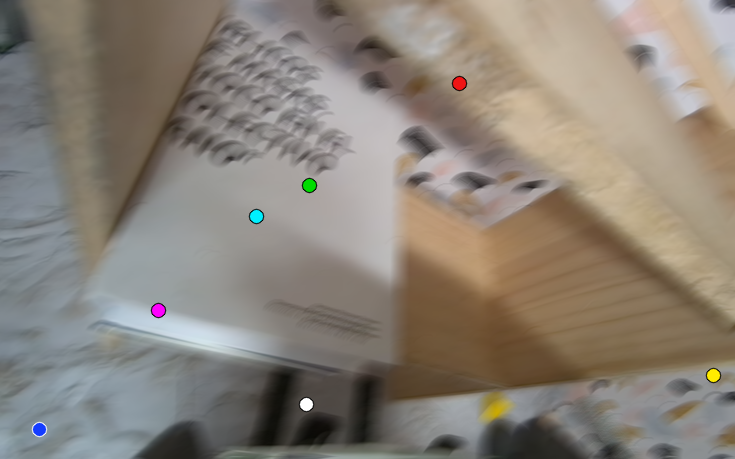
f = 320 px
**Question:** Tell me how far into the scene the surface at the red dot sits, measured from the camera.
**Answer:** It's roughly 7.6 cm from the lens.

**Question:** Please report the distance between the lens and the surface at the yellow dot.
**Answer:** Looks like 59.5 cm.

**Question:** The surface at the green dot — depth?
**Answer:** Somewhere near 21.1 cm.

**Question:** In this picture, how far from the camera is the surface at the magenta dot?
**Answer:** Close to 13.5 cm.

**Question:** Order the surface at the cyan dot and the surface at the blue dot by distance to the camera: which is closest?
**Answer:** The surface at the cyan dot is closer.

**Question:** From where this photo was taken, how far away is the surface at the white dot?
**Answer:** The depth is 41.9 cm.

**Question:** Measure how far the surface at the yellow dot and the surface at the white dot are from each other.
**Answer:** Around 75.4 cm.

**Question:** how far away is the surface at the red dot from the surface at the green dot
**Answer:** approx 14.7 cm

